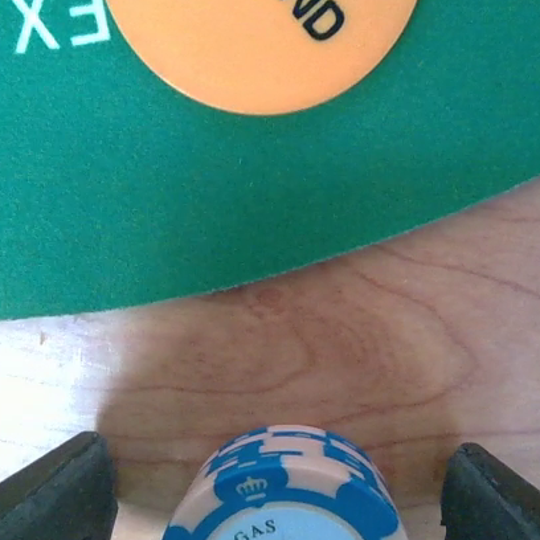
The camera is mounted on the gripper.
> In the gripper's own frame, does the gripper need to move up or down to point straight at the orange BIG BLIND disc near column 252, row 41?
up
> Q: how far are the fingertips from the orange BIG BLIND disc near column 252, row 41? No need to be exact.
approximately 7 cm
